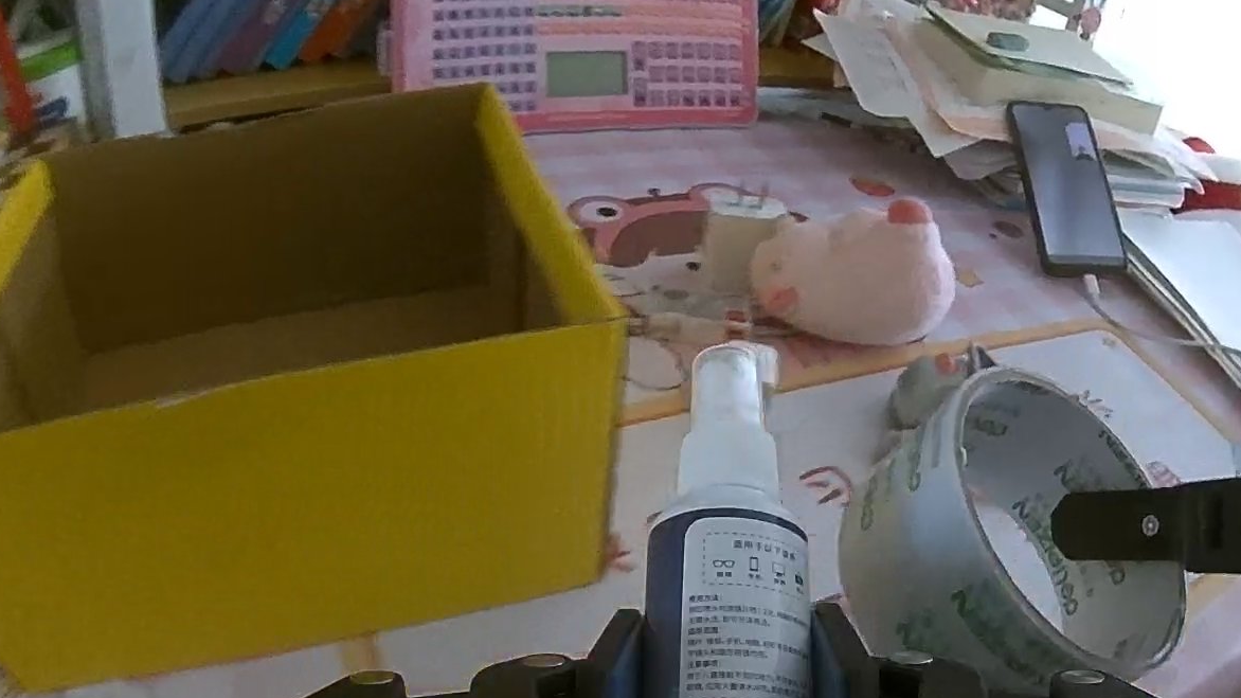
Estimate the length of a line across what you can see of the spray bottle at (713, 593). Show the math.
True span ~ 3.0 cm
Edge pixels: (645, 593), (810, 593)
Apparent span = 810 - 645 = 165 px
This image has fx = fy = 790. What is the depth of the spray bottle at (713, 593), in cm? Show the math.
Distance = focal length * true span / apparent span = 790 * 3.0 / 165 = 14.4 cm
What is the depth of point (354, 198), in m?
0.347
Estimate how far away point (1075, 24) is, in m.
0.763
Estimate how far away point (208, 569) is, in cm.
19.9
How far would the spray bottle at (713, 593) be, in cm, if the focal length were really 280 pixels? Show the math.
Distance = focal length * true span / apparent span = 280 * 3.0 / 165 = 5.1 cm
